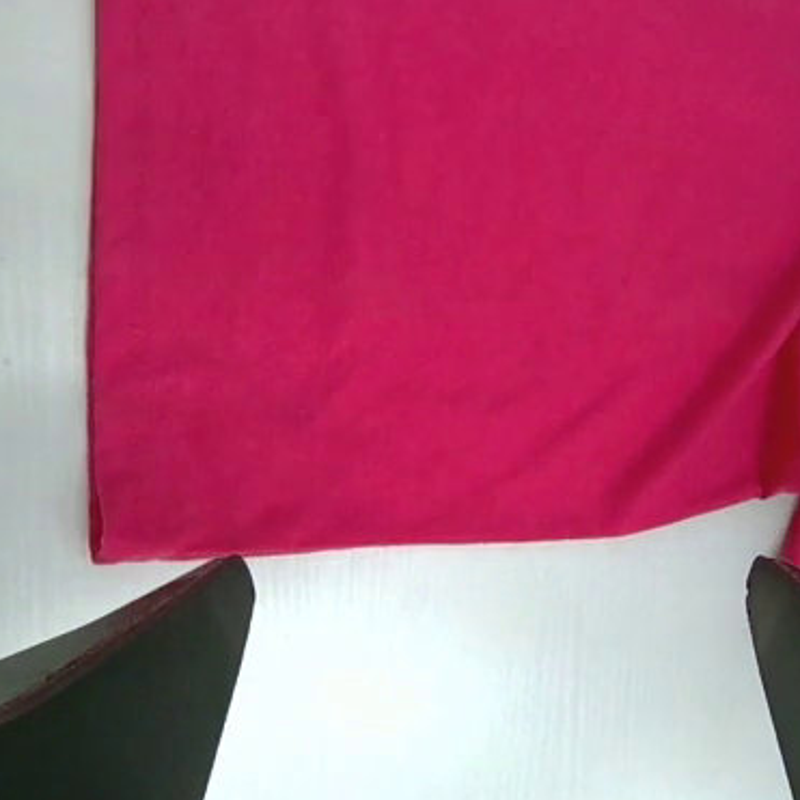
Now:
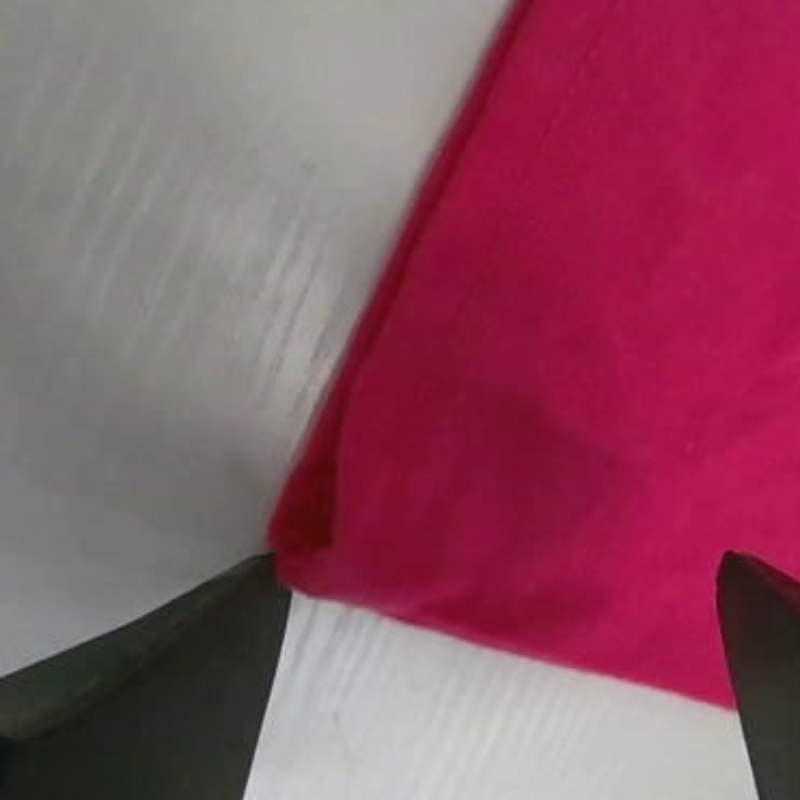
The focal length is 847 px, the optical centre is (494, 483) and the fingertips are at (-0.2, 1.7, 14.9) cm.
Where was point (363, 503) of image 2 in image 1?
[119, 510]
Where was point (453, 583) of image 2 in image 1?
[195, 531]
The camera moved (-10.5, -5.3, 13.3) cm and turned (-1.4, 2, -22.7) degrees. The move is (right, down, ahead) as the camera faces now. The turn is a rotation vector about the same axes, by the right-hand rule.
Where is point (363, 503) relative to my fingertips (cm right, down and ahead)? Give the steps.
Match in image 1: (119, 510)
Lens distortion: small
Without the rotation = (119, 510) rotated by (1.4, -2, 22.7) degrees = (106, 335)
Disparity in x = 106 − 363 = -257 px
Pixels from centre = 106 − 494 = -388 px
Depth = (focal length × move right − pixels from centre × move ahead) ÷ disparity = (847 × (-10.5) − (-388) × 13.3) ÷ (-257) = (-8893.5 − (-5160.4)) ÷ (-257) = -3733.1 ÷ (-257) = 14.5 cm
Right of the camera = (x − centre x) × depth ÷ focal length = (363 − 494) × 14.5 ÷ 847 = -2.2 cm
Down from the camera = (y − centre y) × depth ÷ focal length = (503 − 483) × 14.5 ÷ 847 = 0.3 cm
Offset = (right, down, depth) − fingertips = (-2.2, 0.3, 14.5) − (-0.2, 1.7, 14.9) = (-2.0, -1.4, -0.4) cm
Between the fingers? maybe
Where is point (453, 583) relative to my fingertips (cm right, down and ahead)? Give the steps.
Match in image 1: (195, 531)
Lens distortion: small
Without the rotation = (195, 531) rotated by (1.4, -2, 22.7) degrees = (171, 385)
Disparity in x = 171 − 453 = -282 px
Pixels from centre = 171 − 494 = -323 px
Depth = (focal length × move right − pixels from centre × move ahead) ÷ disparity = (847 × (-10.5) − (-323) × 13.3) ÷ (-282) = (-8893.5 − (-4295.9)) ÷ (-282) = -4597.6 ÷ (-282) = 16.3 cm
Right of the camera = (x − centre x) × depth ÷ focal length = (453 − 494) × 16.3 ÷ 847 = -0.8 cm
Down from the camera = (y − centre y) × depth ÷ focal length = (583 − 483) × 16.3 ÷ 847 = 1.9 cm
Offset = (right, down, depth) − fingertips = (-0.8, 1.9, 16.3) − (-0.2, 1.7, 14.9) = (-0.6, 0.2, 1.4) cm
Between the fingers? maybe
